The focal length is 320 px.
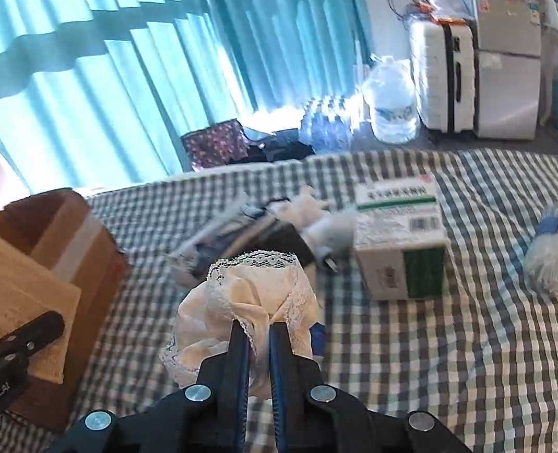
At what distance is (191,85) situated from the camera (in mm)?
1590

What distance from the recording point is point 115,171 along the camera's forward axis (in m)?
1.054

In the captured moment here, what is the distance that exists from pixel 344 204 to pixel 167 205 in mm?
276

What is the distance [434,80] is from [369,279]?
1457mm

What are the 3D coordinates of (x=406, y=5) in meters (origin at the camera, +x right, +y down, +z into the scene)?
(0.731, -1.245, 1.388)

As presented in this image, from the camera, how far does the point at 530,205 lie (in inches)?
12.34

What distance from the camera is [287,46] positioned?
1.785 m

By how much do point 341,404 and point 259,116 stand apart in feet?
7.104

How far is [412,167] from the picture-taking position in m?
0.416

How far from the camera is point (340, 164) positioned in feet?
1.452

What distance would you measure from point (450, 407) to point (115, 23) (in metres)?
1.439

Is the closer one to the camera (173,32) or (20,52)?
(20,52)

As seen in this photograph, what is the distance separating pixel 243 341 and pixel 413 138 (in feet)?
5.630

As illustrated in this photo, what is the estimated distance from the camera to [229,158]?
65.93 inches

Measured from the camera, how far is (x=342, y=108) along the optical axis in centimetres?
159.6

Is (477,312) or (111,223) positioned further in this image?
(111,223)

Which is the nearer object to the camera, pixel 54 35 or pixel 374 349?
pixel 374 349

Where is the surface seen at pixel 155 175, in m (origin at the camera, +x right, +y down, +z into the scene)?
(-0.500, -0.213, 1.239)

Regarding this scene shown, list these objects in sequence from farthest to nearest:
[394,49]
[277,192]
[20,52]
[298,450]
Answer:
[394,49] → [20,52] → [277,192] → [298,450]

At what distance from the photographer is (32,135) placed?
0.724 m

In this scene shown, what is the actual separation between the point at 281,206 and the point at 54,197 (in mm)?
294

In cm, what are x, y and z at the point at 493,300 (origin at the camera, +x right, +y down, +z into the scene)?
(21.4, 6.9, 26.1)

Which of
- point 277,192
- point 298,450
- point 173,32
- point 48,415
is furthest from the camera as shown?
point 173,32
